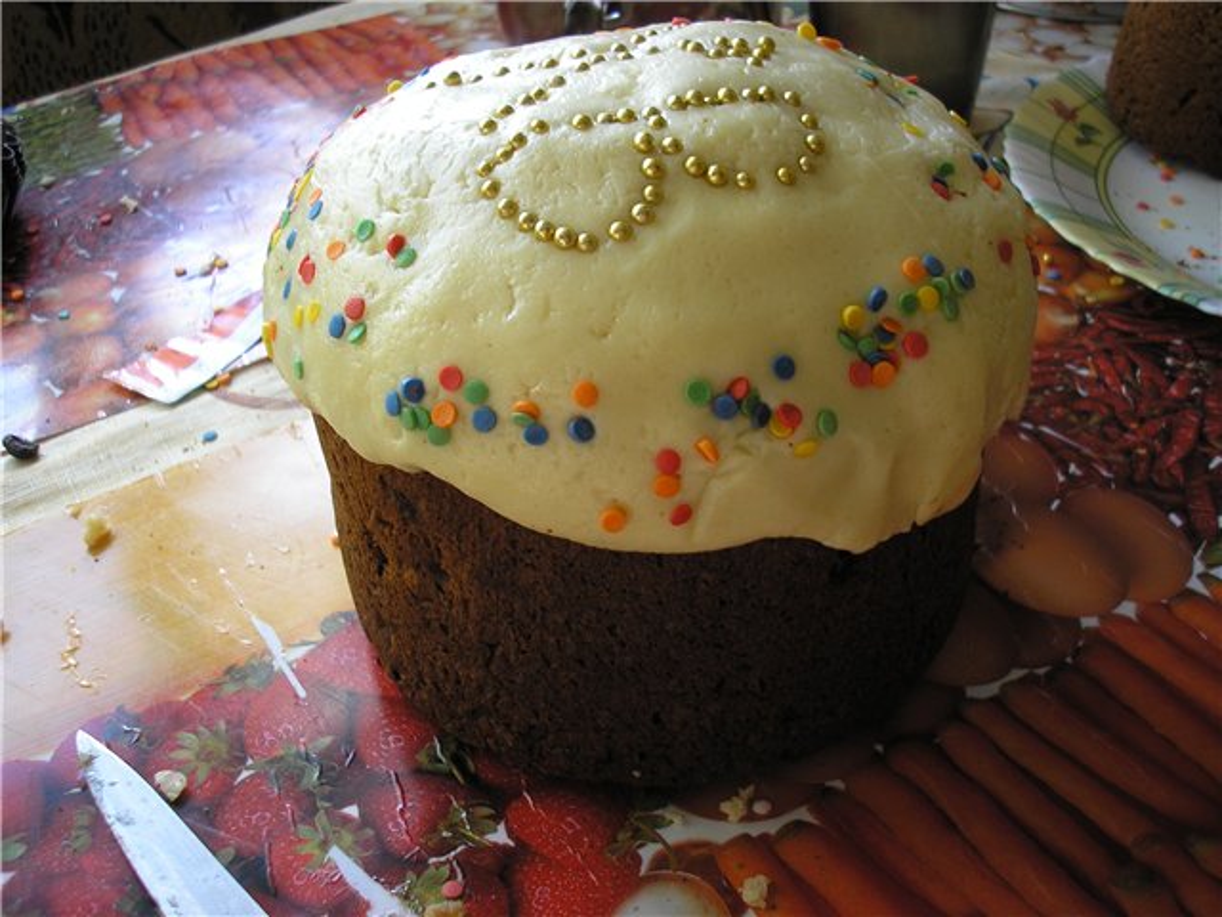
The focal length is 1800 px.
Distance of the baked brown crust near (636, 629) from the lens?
37.8 centimetres

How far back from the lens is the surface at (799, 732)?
40.5 centimetres

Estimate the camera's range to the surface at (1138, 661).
43.8 centimetres

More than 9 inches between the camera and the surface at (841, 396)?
Yes

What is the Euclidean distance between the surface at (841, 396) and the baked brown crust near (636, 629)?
6.7 centimetres

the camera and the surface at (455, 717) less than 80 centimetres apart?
Yes

